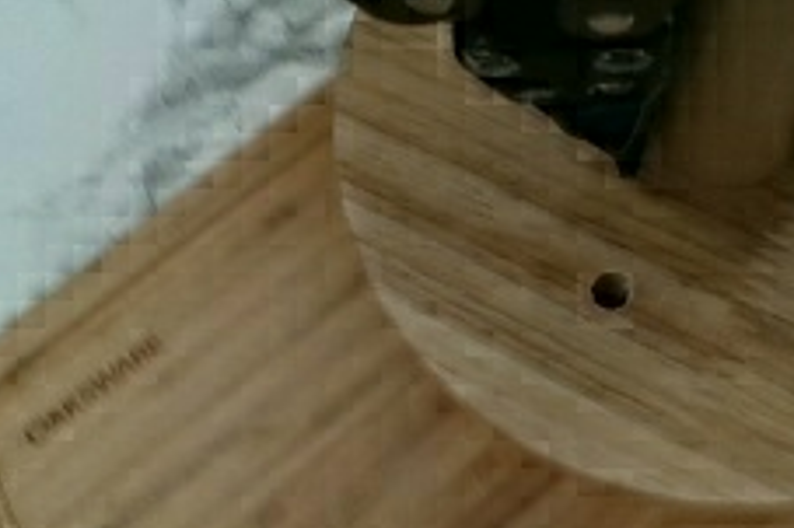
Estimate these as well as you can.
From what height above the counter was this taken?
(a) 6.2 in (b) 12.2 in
b
